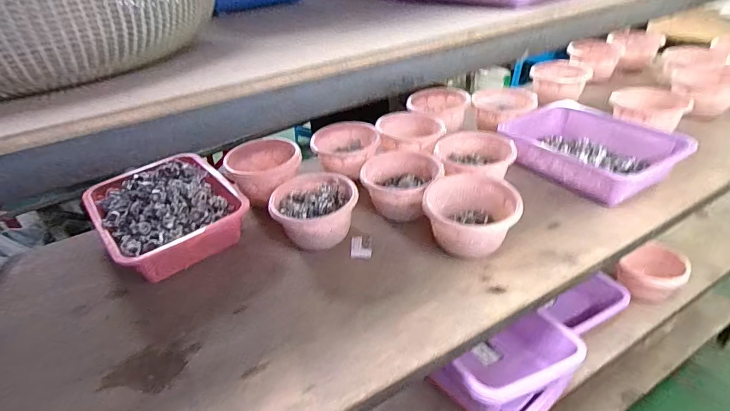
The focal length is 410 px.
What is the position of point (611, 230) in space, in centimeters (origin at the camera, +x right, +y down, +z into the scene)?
(40.1, 4.1, 66.9)

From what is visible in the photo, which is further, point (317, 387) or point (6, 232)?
point (6, 232)

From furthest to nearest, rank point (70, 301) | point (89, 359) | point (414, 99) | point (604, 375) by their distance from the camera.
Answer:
1. point (604, 375)
2. point (414, 99)
3. point (70, 301)
4. point (89, 359)

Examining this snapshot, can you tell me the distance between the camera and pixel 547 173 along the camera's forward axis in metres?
0.786

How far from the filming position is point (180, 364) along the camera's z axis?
20.94 inches

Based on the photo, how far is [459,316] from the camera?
1.810 feet

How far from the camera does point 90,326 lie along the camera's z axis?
60.1cm

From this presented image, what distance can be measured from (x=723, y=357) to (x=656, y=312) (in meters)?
0.729

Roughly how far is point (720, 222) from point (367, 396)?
3.831 feet

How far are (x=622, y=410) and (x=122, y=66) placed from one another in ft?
4.413

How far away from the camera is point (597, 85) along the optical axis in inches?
44.44

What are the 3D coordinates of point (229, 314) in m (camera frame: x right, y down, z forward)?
(-0.198, 0.159, 0.598)

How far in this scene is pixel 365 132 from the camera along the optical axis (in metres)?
0.881

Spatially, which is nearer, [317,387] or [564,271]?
[317,387]

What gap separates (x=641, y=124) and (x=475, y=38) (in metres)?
0.690

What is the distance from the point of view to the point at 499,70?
2099 millimetres

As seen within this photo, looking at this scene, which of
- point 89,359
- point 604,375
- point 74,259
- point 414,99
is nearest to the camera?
point 89,359

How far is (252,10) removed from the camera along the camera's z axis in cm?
51.1

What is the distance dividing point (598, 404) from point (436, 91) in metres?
0.951

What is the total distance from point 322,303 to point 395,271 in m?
0.126

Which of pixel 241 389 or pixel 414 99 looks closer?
pixel 241 389

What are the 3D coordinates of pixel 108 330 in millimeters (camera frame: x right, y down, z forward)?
(-369, 181, 590)

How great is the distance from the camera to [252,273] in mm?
661
